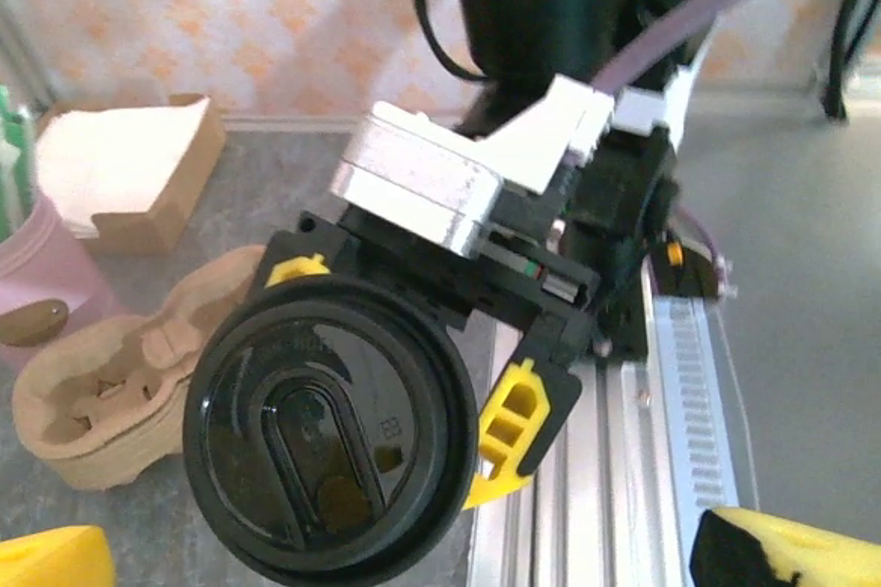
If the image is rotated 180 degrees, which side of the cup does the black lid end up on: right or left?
left
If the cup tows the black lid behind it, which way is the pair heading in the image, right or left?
left
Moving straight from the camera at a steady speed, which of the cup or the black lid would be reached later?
the cup
